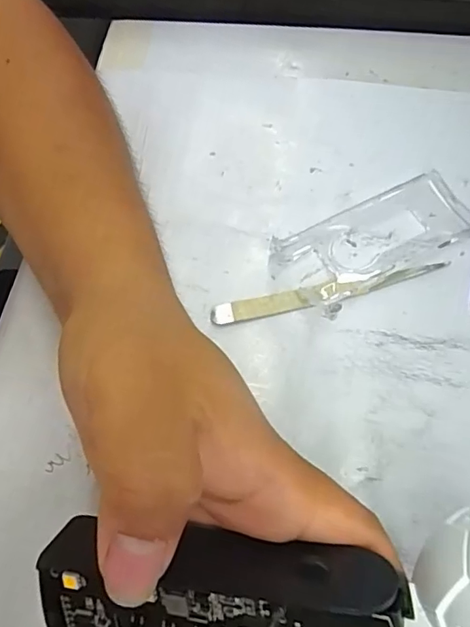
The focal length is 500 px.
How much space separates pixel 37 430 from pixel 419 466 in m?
0.174

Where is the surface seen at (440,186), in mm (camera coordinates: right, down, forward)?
(116, -72, 284)

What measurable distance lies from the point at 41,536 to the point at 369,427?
0.503ft

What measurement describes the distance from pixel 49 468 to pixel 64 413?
25mm

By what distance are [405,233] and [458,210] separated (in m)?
0.033

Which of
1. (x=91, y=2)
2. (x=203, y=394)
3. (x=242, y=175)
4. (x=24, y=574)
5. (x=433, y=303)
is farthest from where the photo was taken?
(x=91, y=2)

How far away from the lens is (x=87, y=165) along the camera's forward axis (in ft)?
0.696

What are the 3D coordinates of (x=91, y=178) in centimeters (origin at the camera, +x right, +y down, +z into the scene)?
(-6.1, -5.8, 20.9)

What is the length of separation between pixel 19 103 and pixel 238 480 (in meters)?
0.197

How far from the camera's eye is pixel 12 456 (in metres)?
0.228

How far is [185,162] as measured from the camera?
0.294 meters

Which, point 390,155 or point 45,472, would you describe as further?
point 390,155

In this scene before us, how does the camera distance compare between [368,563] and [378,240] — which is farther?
[378,240]

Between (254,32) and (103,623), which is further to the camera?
(254,32)

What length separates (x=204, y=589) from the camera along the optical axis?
0.141 meters

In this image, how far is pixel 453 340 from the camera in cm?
25.3

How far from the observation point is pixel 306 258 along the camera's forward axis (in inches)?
10.54

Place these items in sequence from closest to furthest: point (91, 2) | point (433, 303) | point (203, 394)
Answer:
point (203, 394)
point (433, 303)
point (91, 2)

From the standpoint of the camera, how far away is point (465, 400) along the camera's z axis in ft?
0.792

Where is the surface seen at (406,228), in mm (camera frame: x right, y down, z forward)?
(94, -47, 276)

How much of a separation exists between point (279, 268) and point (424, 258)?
77 mm

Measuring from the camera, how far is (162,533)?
11.9cm

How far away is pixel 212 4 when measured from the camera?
0.322 metres
